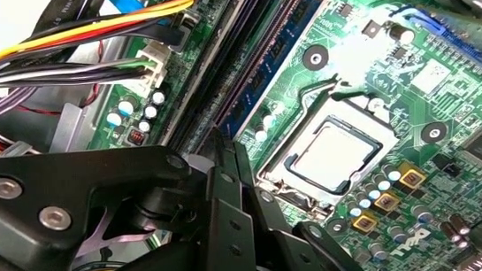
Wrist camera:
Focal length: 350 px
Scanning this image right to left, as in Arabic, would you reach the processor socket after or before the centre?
before

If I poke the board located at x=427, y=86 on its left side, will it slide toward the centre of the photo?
no

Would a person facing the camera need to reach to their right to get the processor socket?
no

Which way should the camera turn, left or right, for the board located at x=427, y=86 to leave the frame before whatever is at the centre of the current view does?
left

